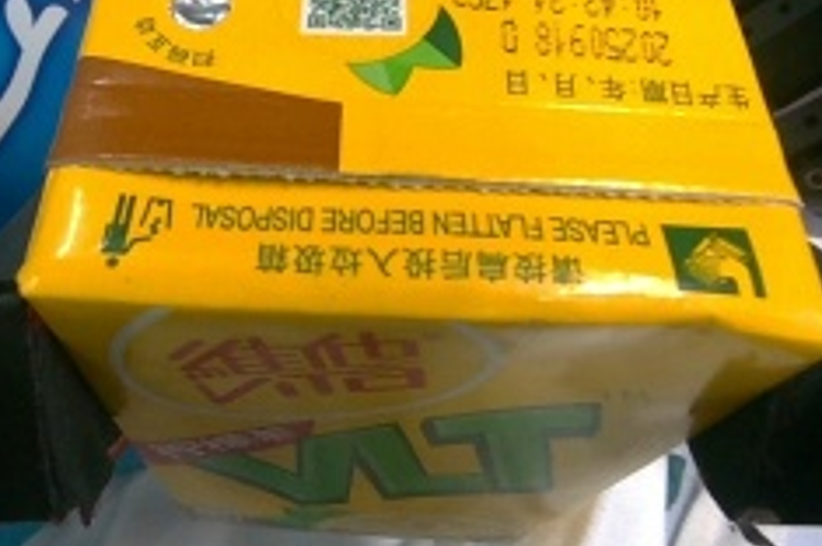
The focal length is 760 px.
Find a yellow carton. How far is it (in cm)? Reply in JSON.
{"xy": [417, 264], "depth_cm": 6.6}
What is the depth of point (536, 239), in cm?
6.8
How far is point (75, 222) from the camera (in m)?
0.069
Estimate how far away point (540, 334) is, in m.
0.066
